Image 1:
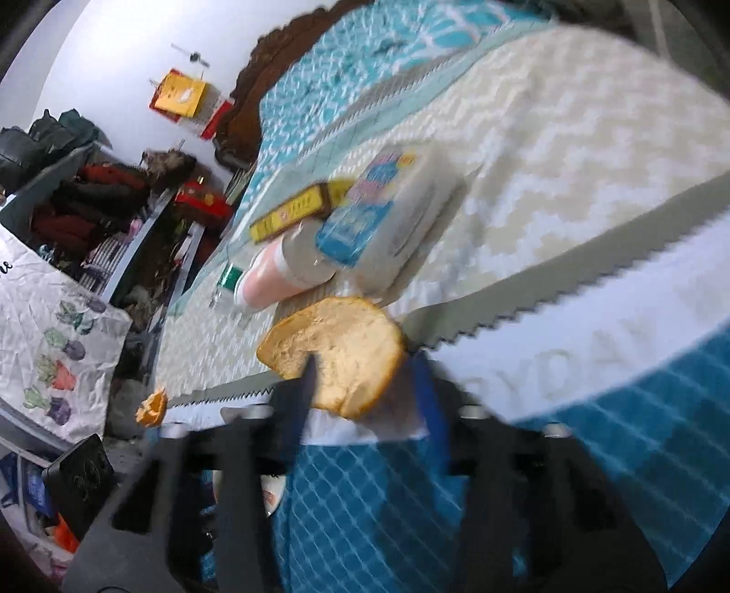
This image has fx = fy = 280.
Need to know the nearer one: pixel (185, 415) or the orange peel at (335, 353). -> the orange peel at (335, 353)
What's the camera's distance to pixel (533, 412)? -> 8.5 cm
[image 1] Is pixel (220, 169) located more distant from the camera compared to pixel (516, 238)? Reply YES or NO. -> YES
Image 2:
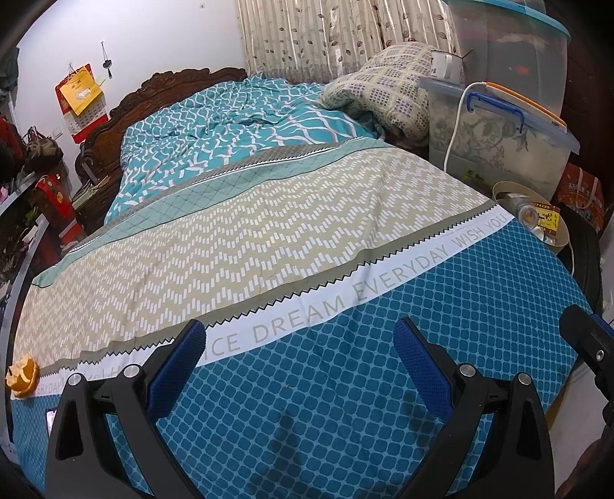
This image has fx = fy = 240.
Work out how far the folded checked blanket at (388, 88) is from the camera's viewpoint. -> 53.6 cm
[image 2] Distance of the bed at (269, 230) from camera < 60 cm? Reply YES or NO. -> YES
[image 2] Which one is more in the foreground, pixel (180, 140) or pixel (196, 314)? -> pixel (196, 314)
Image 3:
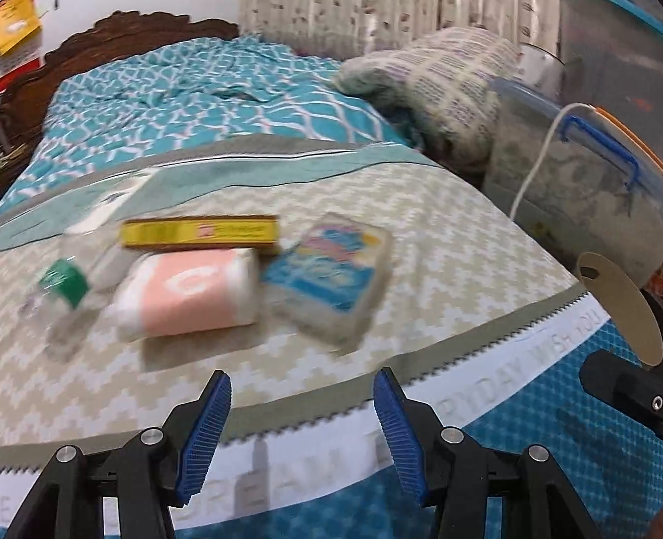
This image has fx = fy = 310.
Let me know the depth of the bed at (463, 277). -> 27.3 cm
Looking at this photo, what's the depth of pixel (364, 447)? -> 14.9 cm
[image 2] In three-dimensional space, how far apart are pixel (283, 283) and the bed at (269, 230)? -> 11.0 cm
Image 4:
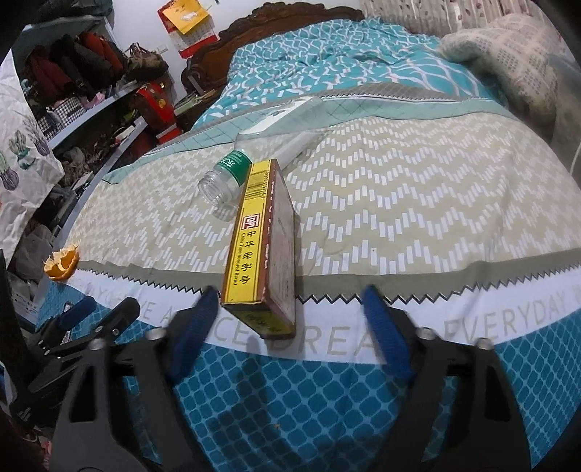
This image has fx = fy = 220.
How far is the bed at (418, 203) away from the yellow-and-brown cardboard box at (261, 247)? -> 14.9 cm
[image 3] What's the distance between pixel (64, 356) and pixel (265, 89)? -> 98.7 cm
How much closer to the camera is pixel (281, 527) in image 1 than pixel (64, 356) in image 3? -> 2.8 cm
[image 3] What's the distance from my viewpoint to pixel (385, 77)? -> 56.3 cm
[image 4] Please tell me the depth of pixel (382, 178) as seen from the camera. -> 21.3 cm
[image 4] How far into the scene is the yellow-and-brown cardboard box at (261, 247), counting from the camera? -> 11.5 cm
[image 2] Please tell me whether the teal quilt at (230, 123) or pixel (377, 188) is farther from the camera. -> the teal quilt at (230, 123)
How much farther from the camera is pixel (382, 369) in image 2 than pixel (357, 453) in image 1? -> 5.2 cm
